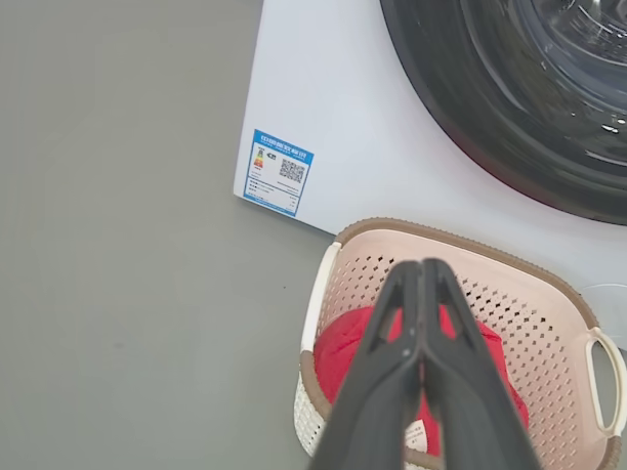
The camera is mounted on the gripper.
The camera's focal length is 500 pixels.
From the lens, pixel column 589, row 1 is about 0.412 meters away.
In camera coordinates, pixel column 281, row 295 has a depth of 0.668 meters.
Of pixel column 39, row 345 and pixel column 521, row 107, the more distant from the viewpoint is pixel column 39, row 345.
Along the camera's viewing axis, pixel column 295, row 255 is 0.714 meters out.
Pixel column 281, row 295 and pixel column 521, row 107 sit about 0.376 meters from each other.
The nearer to the camera, of pixel column 527, row 55 and pixel column 203, row 441, is pixel column 527, row 55.
